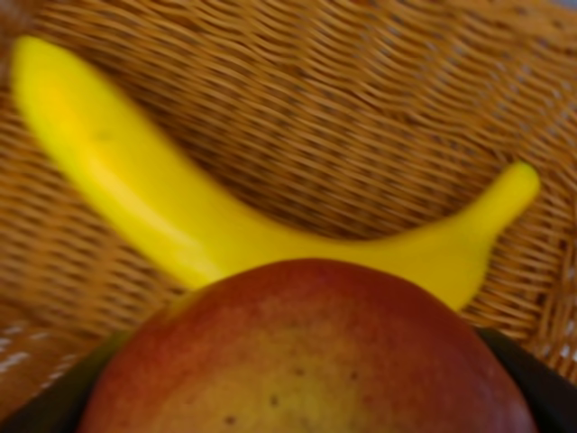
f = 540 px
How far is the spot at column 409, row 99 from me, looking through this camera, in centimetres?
22.8 cm
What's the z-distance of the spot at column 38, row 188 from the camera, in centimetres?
22.9 cm
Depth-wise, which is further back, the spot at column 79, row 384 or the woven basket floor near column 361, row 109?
The woven basket floor near column 361, row 109
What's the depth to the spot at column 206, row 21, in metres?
0.231 m
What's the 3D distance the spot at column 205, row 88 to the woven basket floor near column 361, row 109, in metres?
0.069 m
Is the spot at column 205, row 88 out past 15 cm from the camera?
Yes
